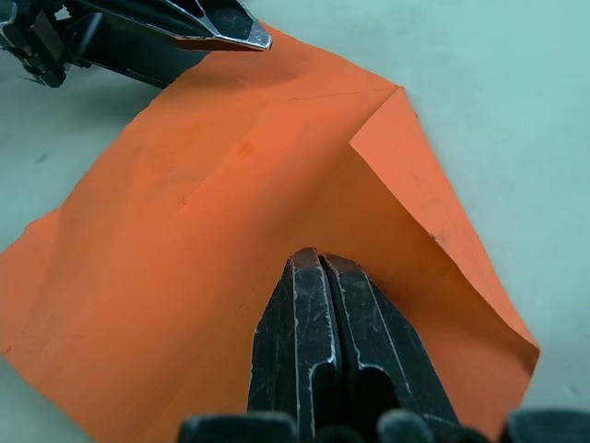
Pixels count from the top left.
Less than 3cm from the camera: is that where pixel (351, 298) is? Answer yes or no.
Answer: no
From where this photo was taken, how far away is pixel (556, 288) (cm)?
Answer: 9.1cm.
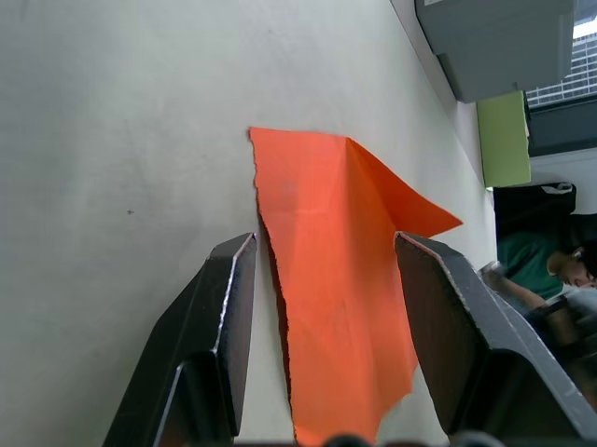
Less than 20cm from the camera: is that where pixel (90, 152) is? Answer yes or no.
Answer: yes
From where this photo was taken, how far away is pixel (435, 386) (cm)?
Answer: 7.3cm.
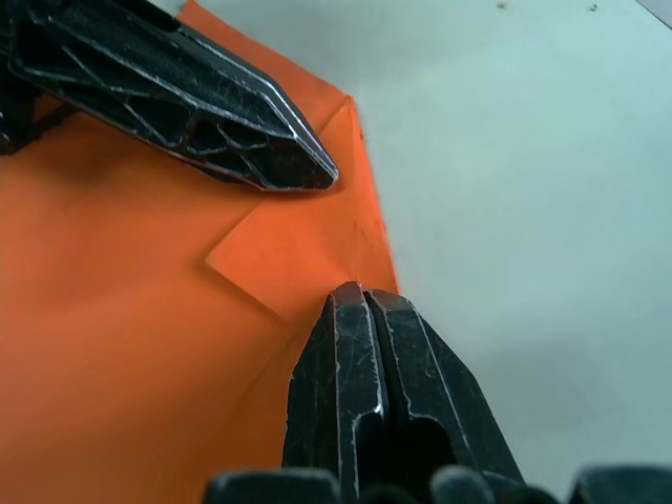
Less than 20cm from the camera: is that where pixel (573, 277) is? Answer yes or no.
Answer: yes
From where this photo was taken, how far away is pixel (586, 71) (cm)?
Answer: 13.4cm.
